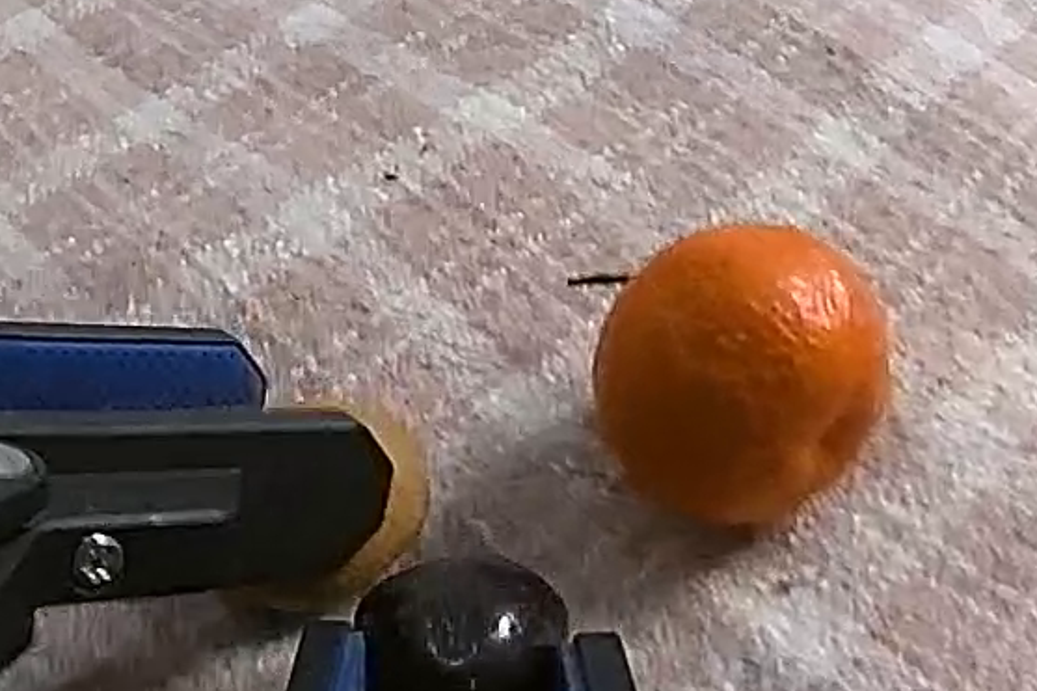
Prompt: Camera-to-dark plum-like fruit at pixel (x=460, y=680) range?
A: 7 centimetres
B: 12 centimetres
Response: B: 12 centimetres

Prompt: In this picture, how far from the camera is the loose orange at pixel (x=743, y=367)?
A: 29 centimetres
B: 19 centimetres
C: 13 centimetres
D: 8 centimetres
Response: C: 13 centimetres

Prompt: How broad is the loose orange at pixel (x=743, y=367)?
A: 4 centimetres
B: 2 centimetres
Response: A: 4 centimetres

